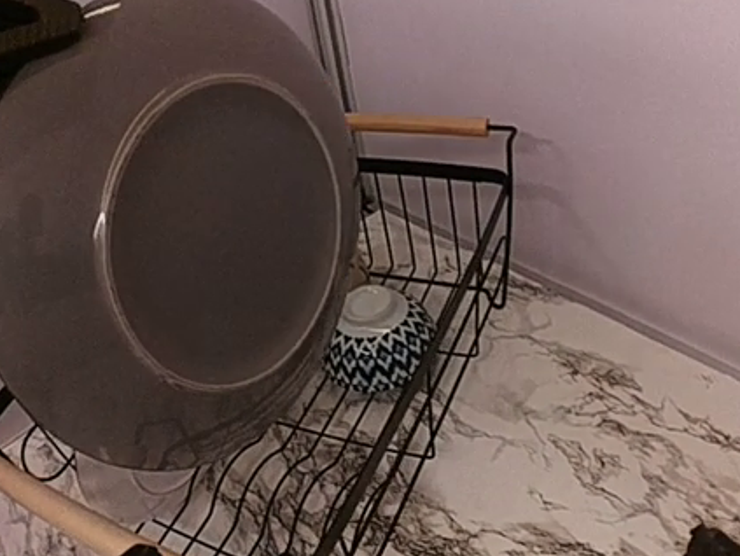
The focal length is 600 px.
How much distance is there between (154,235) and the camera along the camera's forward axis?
20.4 centimetres

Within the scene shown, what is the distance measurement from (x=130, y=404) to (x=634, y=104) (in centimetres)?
45.4

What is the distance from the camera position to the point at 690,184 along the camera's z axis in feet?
1.515

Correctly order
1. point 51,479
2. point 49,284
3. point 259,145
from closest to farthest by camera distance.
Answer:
1. point 49,284
2. point 259,145
3. point 51,479

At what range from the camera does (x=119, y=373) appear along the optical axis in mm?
205

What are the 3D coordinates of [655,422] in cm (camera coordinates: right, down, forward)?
(24.8, 12.7, 47.5)

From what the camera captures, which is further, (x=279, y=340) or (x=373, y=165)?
(x=373, y=165)

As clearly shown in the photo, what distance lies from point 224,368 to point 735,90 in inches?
16.19

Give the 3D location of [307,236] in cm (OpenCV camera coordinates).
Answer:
(-2.8, -1.8, 26.3)

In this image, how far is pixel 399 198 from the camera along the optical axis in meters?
0.811

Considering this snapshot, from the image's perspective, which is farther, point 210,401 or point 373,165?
point 373,165

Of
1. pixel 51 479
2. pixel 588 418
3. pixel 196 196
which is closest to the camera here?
pixel 196 196

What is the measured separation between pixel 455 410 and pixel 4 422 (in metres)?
0.495

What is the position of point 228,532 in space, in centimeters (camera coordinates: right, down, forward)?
(-12.0, 21.1, 46.4)

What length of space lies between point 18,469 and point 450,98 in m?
0.549

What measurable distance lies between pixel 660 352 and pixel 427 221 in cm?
34.9

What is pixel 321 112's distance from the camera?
265mm

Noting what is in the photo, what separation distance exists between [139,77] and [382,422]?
1.323 feet

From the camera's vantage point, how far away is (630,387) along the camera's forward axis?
1.674ft

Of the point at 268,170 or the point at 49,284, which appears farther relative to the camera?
the point at 268,170

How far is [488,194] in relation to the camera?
661mm

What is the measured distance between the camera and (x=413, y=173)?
584 millimetres

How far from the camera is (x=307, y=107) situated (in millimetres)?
257
